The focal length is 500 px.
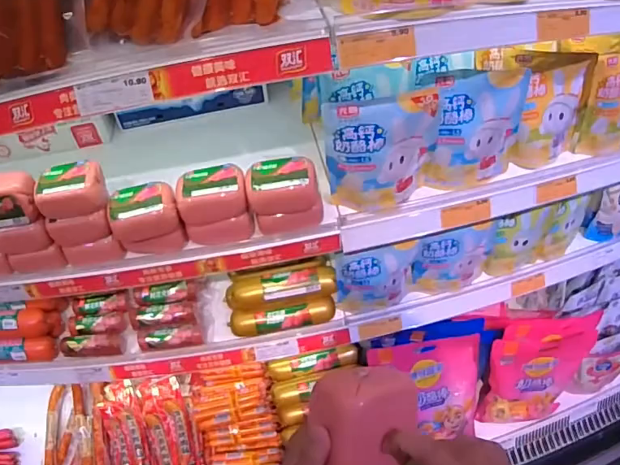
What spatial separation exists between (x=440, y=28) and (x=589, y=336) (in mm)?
809

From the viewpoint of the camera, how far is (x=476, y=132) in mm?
718

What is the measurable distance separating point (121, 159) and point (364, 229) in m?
0.50

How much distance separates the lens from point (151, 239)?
715 mm

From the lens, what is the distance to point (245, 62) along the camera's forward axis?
51.9 centimetres

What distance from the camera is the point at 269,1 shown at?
51.4cm

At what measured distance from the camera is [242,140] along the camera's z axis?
0.91m

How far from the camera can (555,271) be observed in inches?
42.96

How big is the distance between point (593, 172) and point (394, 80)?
429 millimetres

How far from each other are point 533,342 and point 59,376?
1.03m

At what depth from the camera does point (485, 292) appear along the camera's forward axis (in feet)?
3.52

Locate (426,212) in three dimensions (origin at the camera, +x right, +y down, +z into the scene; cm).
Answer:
(18.8, -2.9, 79.6)

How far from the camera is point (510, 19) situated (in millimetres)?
542

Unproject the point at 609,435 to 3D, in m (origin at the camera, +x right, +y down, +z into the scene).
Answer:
(0.968, 0.722, 1.353)

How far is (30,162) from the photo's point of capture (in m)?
0.92

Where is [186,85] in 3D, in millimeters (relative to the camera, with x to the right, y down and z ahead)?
(-135, -155, 513)

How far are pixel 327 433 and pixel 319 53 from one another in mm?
386
